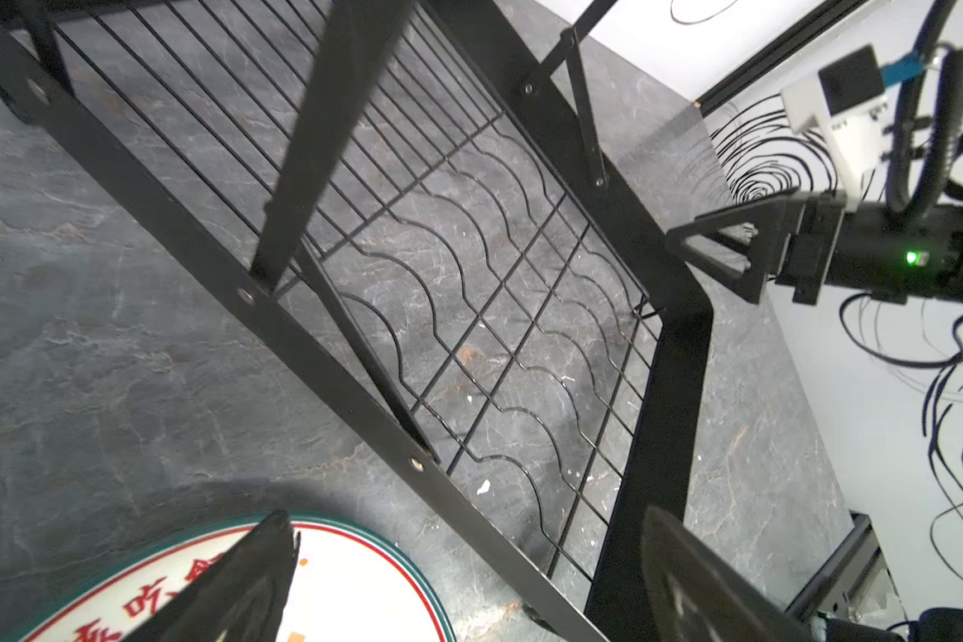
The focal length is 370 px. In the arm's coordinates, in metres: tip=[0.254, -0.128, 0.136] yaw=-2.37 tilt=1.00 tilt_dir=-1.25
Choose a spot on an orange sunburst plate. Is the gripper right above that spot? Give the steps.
Orange sunburst plate: pixel (355, 587)
Where the gripper would land: (333, 499)
Gap right in the picture ≈ 0.011 m
Gap up in the picture ≈ -0.034 m
Picture right, in the arm's axes = (cos(yaw), sin(yaw)) = (cos(-2.37), sin(-2.37)) = (-0.717, -0.697)
Picture up, in the arm's axes = (-sin(yaw), cos(yaw)) = (0.697, -0.717)
Move = gap right * picture right + gap up * picture up = 0.011 * (-0.717, -0.697) + (-0.034) * (0.697, -0.717) = (-0.032, 0.017) m
Goal = tip + move = (0.254, -0.128) + (-0.032, 0.017) = (0.222, -0.111) m
Length of the move = sqrt((-0.032)^2 + 0.017^2) = 0.036 m
Lined up (within 0.02 m)? 0.036 >= 0.02, so no
